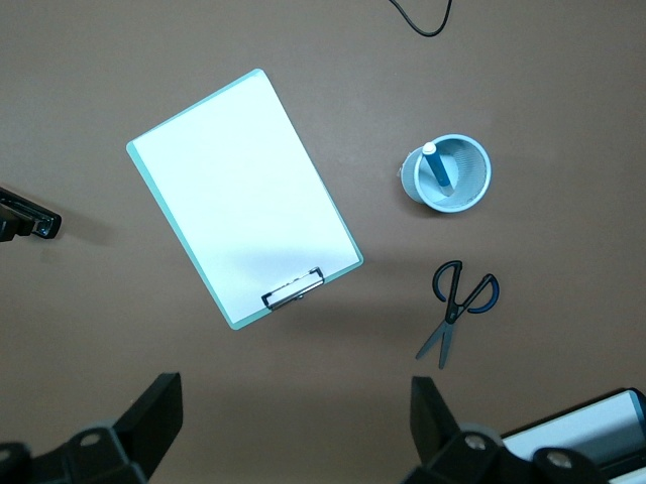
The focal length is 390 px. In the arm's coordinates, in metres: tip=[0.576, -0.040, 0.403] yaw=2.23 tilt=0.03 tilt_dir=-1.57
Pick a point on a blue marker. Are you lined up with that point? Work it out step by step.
Blue marker: pixel (429, 151)
Where the gripper would land: (321, 257)
Offset right in the image ~ 0.126 m
Offset up in the image ~ 0.133 m
Image right, in the arm's axes = (cos(yaw), sin(yaw)) = (cos(2.23), sin(2.23)) = (-0.612, 0.790)
Image up, in the arm's axes = (-sin(yaw), cos(yaw)) = (-0.790, -0.612)
Move = offset right * image right + offset up * image up = 0.126 * (-0.612, 0.790) + 0.133 * (-0.790, -0.612) = (-0.182, 0.018) m
Target = tip + move = (0.576, -0.040) + (-0.182, 0.018) = (0.394, -0.022) m
Length of the move = sqrt((-0.182)**2 + 0.018**2) = 0.183 m
Lined up (within 0.02 m)? 0.183 >= 0.02, so no
